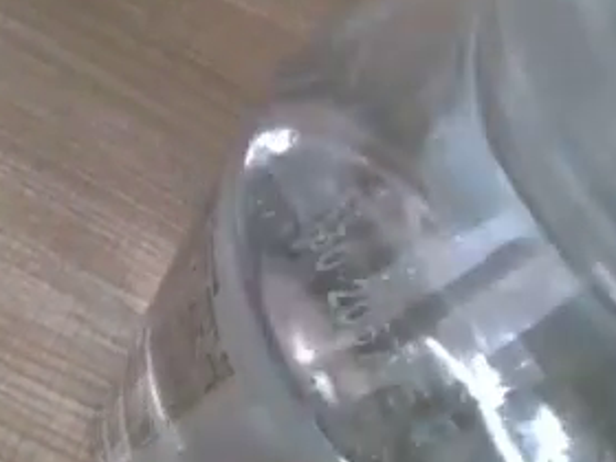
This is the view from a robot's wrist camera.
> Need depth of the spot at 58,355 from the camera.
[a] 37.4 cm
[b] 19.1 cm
[b] 19.1 cm
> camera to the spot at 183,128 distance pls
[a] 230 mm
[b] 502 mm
[a] 230 mm
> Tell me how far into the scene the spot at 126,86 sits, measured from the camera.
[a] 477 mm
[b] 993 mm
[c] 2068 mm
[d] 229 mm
[d] 229 mm
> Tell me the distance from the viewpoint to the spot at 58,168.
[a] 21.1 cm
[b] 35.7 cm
[a] 21.1 cm
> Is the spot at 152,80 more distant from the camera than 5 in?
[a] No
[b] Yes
[b] Yes
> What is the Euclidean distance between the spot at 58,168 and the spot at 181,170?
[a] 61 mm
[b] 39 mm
[b] 39 mm
